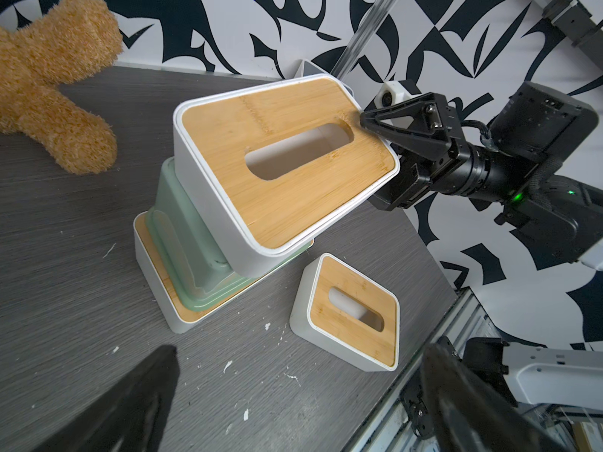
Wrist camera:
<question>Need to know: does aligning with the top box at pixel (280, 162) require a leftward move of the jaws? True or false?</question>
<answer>true</answer>
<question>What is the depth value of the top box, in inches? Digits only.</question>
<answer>8.0</answer>
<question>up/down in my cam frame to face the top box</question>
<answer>up</answer>
